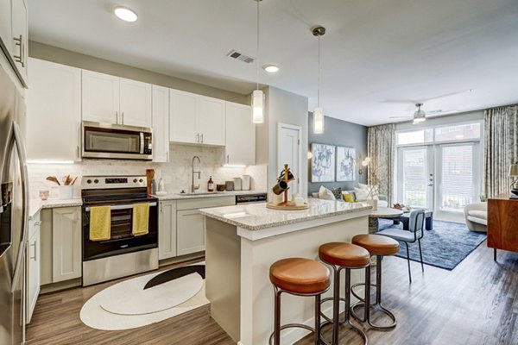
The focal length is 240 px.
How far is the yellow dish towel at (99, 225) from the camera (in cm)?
268.0
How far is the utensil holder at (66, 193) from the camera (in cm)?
282.2
